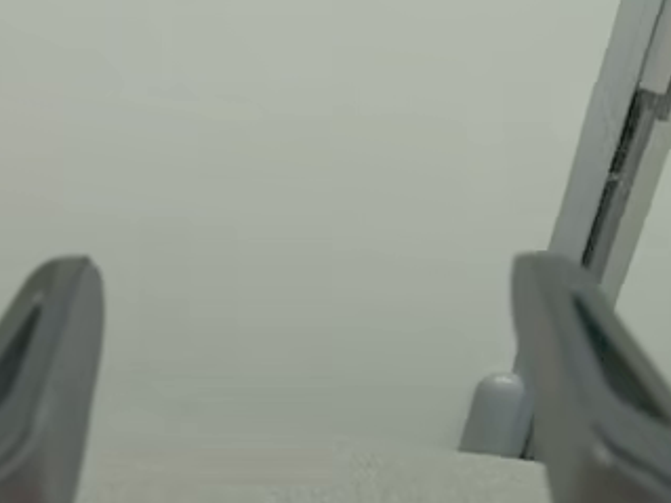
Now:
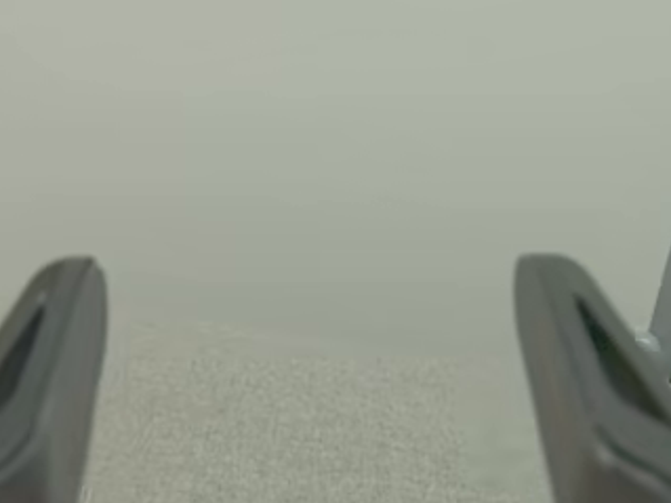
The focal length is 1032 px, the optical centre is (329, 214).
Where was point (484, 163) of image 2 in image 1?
[353, 198]
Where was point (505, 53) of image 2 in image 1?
[376, 88]
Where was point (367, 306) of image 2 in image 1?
[230, 341]
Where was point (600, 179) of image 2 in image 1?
[470, 217]
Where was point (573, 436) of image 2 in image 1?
on the gripper
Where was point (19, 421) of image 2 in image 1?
on the gripper
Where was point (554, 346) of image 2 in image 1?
on the gripper
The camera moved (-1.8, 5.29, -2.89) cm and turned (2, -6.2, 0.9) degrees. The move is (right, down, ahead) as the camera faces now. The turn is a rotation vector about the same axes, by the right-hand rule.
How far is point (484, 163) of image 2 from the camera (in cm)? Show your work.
In image 1: (353, 198)
Lens distortion: small
Corrected for the turn = (353, 198) rotated by (-2, 6.2, -0.9) degrees = (465, 233)
Disparity in y = 233 - 163 = 70 px
Pixels from centre = 233 - 214 = 19 px
Depth = (focal length * move down - pixels from centre * move ahead) / disparity = (1032 * 5.29 - 19 * (-2.89)) / 70 = (5459.28 - (-54.91)) / 70 = 5514.19 / 70 = 78.8 cm
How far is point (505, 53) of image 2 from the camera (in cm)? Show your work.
In image 1: (376, 88)
Lens distortion: small
Corrected for the turn = (376, 88) rotated by (-2, 6.2, -0.9) degrees = (487, 122)
Disparity in y = 122 - 53 = 69 px
Pixels from centre = 122 - 214 = -92 px
Depth = (focal length * move down - pixels from centre * move ahead) / disparity = (1032 * 5.29 - (-92) * (-2.89)) / 69 = (5459.28 - 265.88) / 69 = 5193.4 / 69 = 75.3 cm
